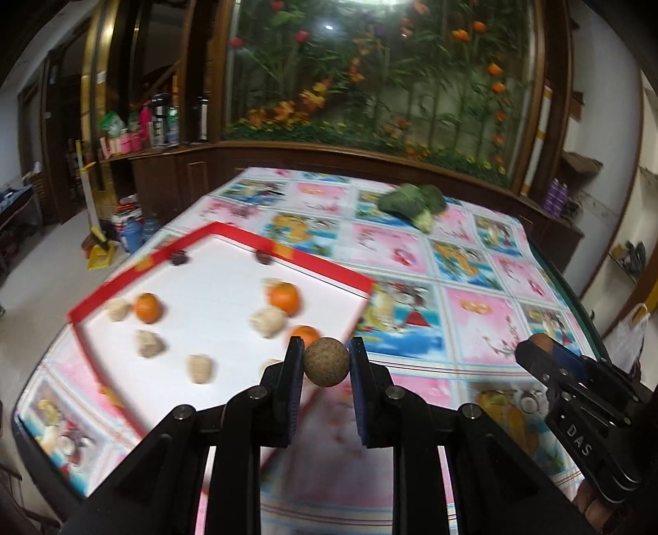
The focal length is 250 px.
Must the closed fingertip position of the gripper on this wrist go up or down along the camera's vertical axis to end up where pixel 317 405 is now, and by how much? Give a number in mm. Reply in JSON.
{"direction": "down", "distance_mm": 68}

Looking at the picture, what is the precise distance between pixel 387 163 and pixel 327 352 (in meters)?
1.252

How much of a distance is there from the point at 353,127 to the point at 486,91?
2.665 feet

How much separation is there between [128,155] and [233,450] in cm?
184.9

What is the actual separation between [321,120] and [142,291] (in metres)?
1.263

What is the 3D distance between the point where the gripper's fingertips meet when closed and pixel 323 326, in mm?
122

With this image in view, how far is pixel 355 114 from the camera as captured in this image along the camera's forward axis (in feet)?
3.692

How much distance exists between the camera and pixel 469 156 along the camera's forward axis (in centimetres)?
113.7

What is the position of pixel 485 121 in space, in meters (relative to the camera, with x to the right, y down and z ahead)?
(0.890, -0.876, 1.001)

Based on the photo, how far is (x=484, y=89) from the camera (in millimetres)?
882

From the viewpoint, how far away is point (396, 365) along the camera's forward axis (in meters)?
0.227

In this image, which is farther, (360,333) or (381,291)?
(381,291)

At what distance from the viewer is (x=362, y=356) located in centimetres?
10.0

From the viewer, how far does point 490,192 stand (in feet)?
3.681

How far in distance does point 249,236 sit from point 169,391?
228mm

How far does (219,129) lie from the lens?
1.182 m

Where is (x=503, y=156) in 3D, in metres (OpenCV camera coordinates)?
(1.023, -0.704, 1.068)

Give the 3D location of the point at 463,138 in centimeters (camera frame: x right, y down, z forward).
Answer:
(76.1, -77.7, 109.7)

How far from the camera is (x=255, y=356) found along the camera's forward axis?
0.213m

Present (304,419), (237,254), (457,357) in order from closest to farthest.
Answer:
1. (304,419)
2. (457,357)
3. (237,254)

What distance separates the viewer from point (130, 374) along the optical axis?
0.169m

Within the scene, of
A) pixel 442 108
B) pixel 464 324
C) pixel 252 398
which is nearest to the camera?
pixel 252 398

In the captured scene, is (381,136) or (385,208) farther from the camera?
(381,136)

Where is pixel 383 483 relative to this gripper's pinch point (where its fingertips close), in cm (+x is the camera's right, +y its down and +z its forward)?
(4.2, 11.5, 0.7)

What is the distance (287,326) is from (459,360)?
0.185 m

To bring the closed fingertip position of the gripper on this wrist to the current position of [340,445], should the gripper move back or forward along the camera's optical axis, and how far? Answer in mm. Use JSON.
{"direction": "forward", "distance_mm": 32}
